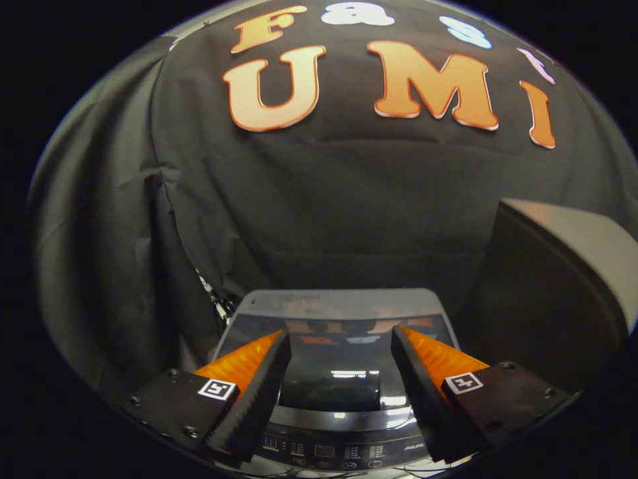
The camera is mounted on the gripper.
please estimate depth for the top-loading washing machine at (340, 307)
0.341 m or so.
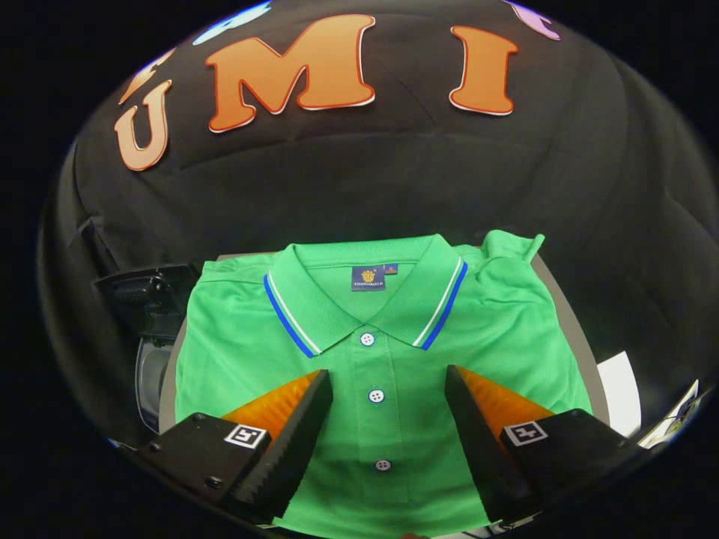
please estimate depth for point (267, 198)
0.577 m or so.
